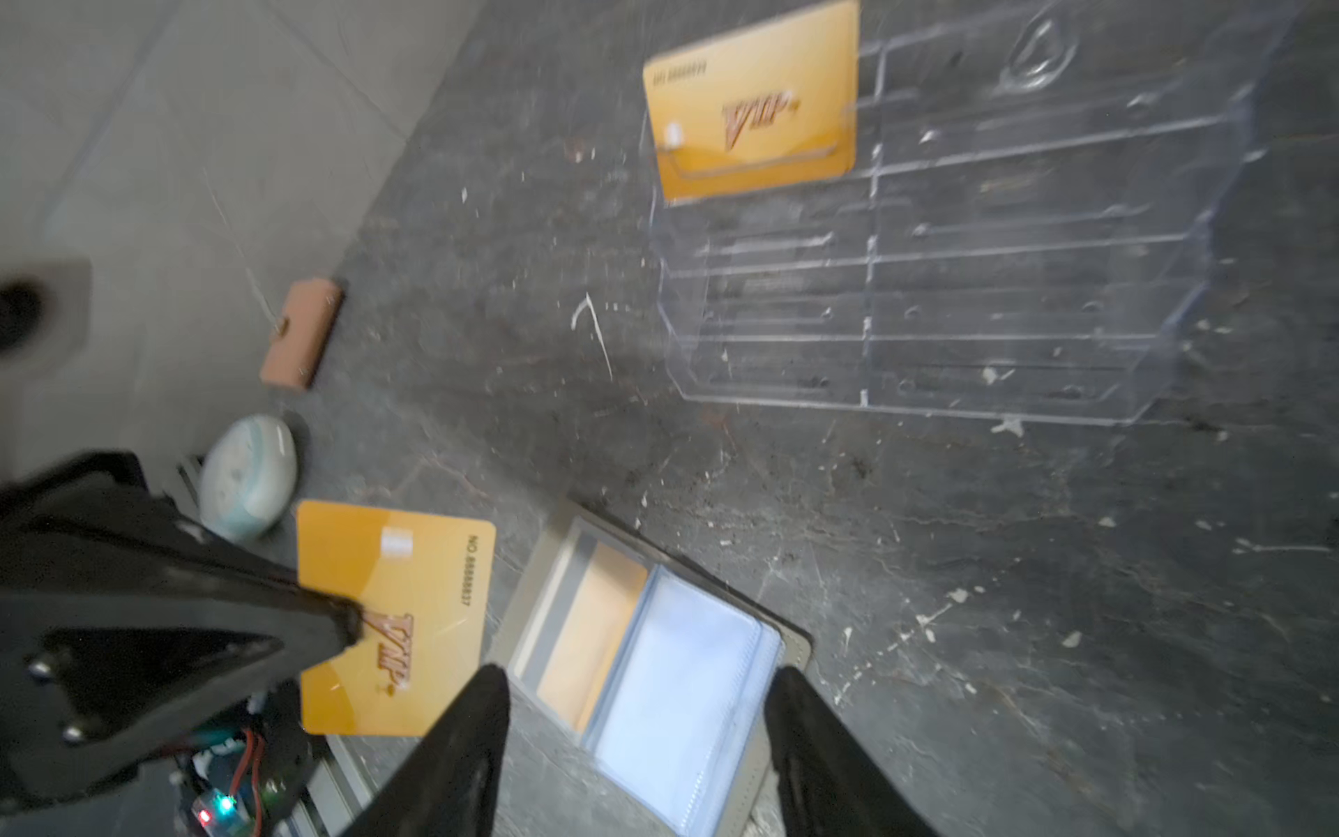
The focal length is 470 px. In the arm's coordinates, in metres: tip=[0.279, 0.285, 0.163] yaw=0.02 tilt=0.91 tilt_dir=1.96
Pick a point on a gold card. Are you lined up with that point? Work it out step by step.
Gold card: at (411, 565)
Going straight down, the gripper lands at: (781, 644)
Offset right in the picture ≈ -0.083 m
Offset up in the picture ≈ 0.025 m
Picture right, in the arm's axes = (cos(yaw), sin(yaw)) = (cos(0.02), sin(0.02)) = (1.000, 0.020)
Picture up, in the arm's axes = (-sin(yaw), cos(yaw)) = (-0.020, 1.000)
Move = offset right × picture right + offset up × picture up = -0.083 × (1.000, 0.020) + 0.025 × (-0.020, 1.000) = (-0.084, 0.023) m
Goal = tip + move = (0.279, 0.285) + (-0.084, 0.023) = (0.195, 0.308) m
Distance to move = √((-0.084)² + 0.023²) = 0.087 m
Lined up (within 0.02 m)? 0.087 ≥ 0.02, so no
